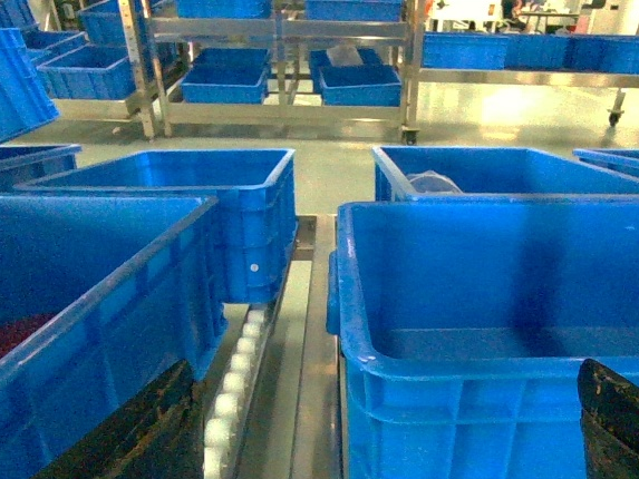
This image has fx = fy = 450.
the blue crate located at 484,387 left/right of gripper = right
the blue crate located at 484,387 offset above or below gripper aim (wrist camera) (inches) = down 3
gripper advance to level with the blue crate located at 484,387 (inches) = 3
